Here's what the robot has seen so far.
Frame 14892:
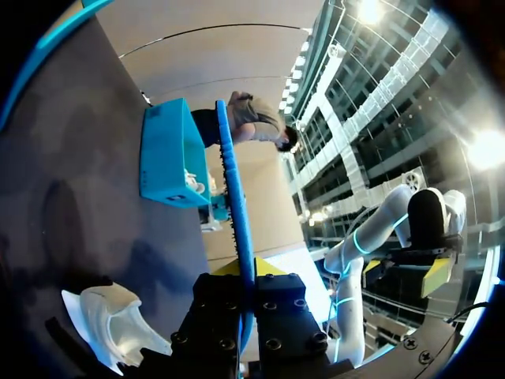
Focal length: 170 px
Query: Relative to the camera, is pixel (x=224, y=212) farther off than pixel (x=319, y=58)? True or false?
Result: False
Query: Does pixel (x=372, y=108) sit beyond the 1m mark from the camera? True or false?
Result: True
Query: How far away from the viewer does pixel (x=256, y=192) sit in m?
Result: Roughly 2.66m
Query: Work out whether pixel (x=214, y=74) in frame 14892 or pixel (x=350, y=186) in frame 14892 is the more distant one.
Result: Pixel (x=350, y=186) in frame 14892
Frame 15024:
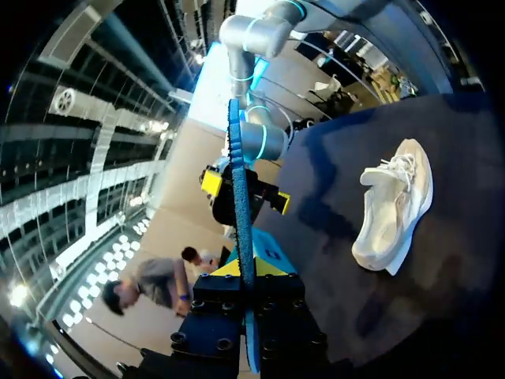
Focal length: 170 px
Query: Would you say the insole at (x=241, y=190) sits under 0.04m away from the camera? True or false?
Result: False
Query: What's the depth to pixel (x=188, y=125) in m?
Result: Roughly 2.19m
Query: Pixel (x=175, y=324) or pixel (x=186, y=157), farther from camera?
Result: Pixel (x=186, y=157)
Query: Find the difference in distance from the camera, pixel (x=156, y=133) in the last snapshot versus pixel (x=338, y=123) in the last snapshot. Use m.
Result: Roughly 4.84m
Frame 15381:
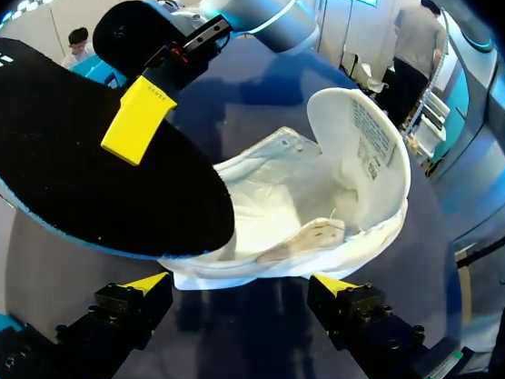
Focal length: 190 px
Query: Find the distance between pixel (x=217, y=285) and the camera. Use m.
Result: Roughly 0.17m
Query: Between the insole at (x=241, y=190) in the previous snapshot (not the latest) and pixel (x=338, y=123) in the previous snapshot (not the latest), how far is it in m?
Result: Roughly 0.73m
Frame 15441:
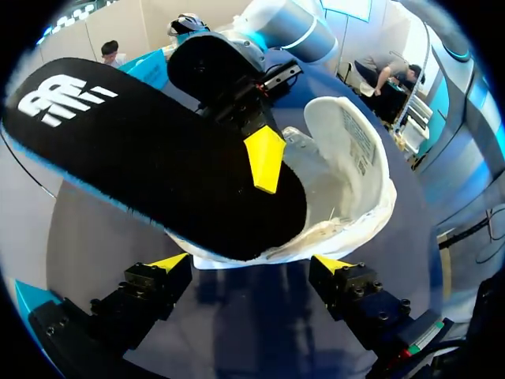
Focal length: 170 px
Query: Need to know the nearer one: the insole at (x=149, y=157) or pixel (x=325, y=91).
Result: The insole at (x=149, y=157)
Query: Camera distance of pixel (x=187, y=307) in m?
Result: Roughly 0.16m
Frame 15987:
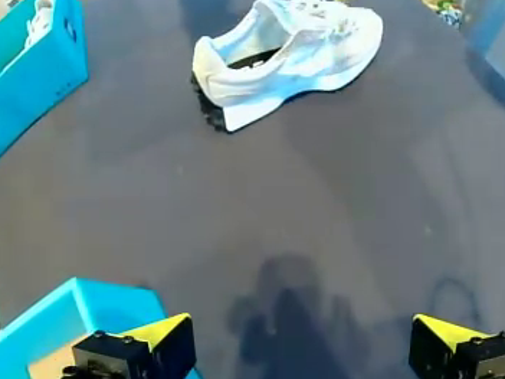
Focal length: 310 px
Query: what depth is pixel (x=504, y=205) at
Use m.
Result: Roughly 0.30m
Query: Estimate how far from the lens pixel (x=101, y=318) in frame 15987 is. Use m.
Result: Roughly 0.21m
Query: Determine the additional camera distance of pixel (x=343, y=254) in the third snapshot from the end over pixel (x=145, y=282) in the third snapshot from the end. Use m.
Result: Roughly 0.07m
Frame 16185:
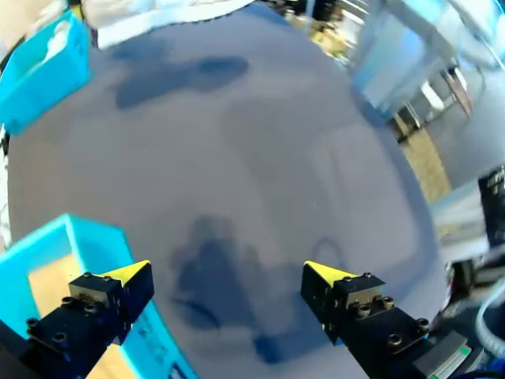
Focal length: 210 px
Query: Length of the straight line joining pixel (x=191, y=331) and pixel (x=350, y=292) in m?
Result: Roughly 0.31m
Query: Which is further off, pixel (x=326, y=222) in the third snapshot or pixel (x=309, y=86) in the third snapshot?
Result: Pixel (x=309, y=86) in the third snapshot
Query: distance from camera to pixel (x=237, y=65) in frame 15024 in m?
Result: Roughly 0.39m
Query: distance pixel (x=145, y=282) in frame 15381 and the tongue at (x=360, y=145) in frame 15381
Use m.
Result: Roughly 0.13m
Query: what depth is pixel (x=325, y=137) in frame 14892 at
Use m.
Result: Roughly 5.19m
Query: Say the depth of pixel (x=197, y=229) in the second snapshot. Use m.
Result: Roughly 2.69m
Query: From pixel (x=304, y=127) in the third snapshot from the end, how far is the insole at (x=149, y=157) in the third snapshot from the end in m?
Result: Roughly 0.31m
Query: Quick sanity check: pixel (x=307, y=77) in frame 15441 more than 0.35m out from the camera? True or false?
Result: True
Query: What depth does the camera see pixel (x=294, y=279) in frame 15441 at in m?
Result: Roughly 0.18m
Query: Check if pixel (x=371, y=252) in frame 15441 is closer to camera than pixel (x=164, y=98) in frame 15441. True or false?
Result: False
